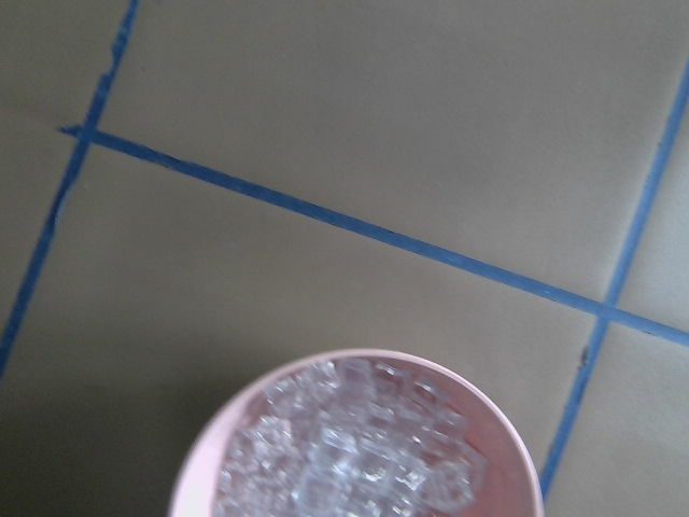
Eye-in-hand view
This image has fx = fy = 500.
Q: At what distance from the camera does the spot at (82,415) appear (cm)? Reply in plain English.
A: About 35.9 centimetres.
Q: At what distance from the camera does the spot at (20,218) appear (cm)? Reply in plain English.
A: About 35.6 centimetres.
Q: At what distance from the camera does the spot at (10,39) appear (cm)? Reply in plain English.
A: About 35.5 centimetres.
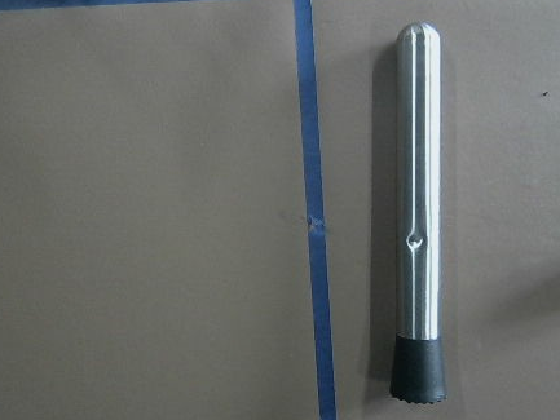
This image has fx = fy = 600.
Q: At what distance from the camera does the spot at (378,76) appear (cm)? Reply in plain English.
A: About 34.2 centimetres.
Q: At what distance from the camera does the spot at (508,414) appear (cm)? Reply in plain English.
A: About 35.5 centimetres.
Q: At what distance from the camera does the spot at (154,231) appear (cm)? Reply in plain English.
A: About 34.9 centimetres.
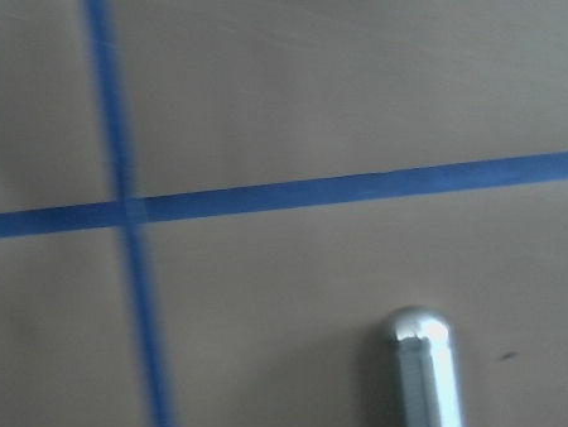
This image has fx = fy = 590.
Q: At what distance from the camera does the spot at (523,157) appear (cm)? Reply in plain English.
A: About 21.1 centimetres.
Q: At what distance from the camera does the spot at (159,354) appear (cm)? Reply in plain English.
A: About 23.2 centimetres.
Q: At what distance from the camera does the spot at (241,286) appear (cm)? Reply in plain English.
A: About 22.6 centimetres.
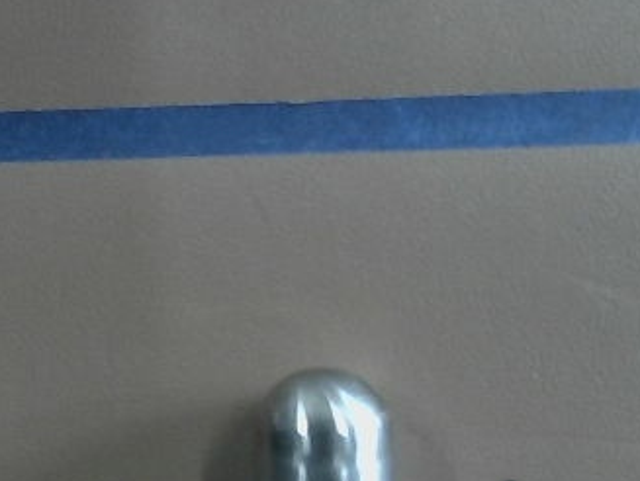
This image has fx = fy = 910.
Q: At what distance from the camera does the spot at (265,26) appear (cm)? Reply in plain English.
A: About 17.2 centimetres.
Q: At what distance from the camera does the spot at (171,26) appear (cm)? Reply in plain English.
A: About 17.2 centimetres.
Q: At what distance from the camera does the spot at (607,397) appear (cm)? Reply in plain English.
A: About 17.3 centimetres.
